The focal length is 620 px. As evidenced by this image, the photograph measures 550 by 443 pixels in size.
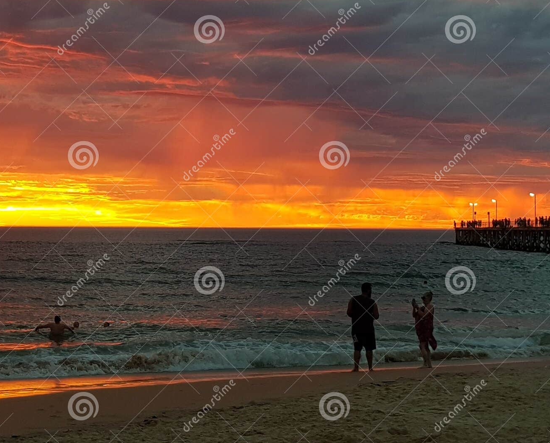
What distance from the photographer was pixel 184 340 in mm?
22020

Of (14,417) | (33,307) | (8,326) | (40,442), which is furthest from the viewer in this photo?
(33,307)

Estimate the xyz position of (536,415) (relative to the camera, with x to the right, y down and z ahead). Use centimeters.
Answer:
(403, 299, 958)

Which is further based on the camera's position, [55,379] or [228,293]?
[228,293]

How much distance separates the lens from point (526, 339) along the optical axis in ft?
67.5

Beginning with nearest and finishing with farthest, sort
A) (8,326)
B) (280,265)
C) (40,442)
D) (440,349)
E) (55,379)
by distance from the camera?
(40,442) < (55,379) < (440,349) < (8,326) < (280,265)

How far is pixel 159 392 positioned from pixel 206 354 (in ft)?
16.4

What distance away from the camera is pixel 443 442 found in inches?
325

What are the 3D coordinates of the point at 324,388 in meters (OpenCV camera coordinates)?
(1.00, 3.37, 12.54)

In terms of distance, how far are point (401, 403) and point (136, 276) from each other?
44171 millimetres

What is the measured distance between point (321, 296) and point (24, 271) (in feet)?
97.7

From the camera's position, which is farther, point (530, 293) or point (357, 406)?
point (530, 293)

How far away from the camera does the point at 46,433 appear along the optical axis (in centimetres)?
933

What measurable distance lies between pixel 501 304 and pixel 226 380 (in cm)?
2362

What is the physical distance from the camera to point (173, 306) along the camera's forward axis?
111 feet

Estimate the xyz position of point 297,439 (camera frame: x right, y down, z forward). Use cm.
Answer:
(31, 303, 864)

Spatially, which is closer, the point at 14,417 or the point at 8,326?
the point at 14,417

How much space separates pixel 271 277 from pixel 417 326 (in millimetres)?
36810

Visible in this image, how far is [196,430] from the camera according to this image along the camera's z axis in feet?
30.4

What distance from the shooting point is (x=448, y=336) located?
875 inches

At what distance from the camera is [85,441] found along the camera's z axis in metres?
8.83

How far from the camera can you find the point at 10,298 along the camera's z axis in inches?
1468

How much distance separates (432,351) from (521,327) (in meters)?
8.17
